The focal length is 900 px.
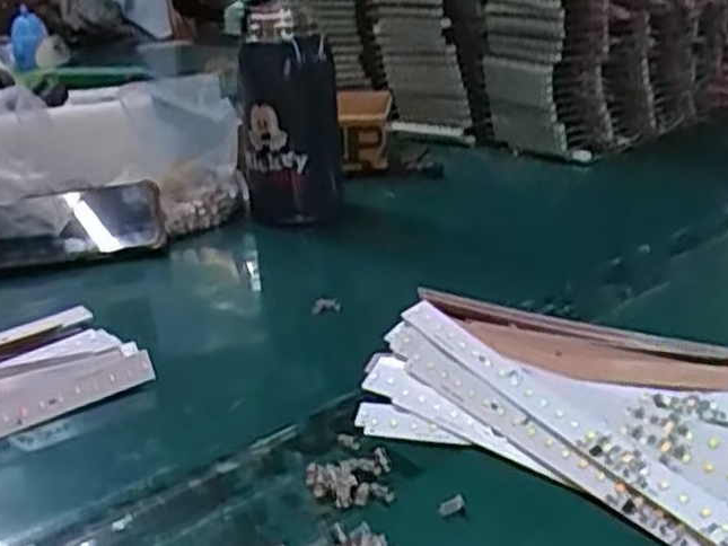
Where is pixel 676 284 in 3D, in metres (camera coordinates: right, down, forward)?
(0.201, 0.008, 0.589)

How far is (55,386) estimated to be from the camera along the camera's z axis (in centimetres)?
47.0

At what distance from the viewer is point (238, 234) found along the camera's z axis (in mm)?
751

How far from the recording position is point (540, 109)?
33.80 inches

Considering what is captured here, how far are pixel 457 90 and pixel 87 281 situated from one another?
43.5 centimetres

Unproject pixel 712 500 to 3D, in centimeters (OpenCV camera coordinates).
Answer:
(13.5, 8.8, 35.6)

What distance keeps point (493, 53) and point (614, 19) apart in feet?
0.41

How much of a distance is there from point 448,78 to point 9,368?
1.874ft

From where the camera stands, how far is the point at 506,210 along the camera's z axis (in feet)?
2.80

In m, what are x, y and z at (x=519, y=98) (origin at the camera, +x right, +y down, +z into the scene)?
(0.151, -0.169, 0.879)

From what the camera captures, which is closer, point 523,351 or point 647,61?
point 523,351

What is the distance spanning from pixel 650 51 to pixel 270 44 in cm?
38.9

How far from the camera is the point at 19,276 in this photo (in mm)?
670

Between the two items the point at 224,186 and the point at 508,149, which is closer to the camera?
the point at 224,186

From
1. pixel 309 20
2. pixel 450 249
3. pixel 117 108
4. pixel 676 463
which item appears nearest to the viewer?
pixel 676 463

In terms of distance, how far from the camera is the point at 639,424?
1.296 feet

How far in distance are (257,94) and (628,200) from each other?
1.408ft

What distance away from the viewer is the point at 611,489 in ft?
1.23

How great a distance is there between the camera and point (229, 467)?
415 millimetres

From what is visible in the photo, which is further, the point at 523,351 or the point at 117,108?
the point at 117,108

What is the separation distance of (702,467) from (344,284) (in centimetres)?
47.2

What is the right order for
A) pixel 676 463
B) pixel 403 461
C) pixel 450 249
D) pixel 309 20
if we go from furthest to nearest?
1. pixel 450 249
2. pixel 309 20
3. pixel 403 461
4. pixel 676 463

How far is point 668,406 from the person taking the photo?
16.01 inches
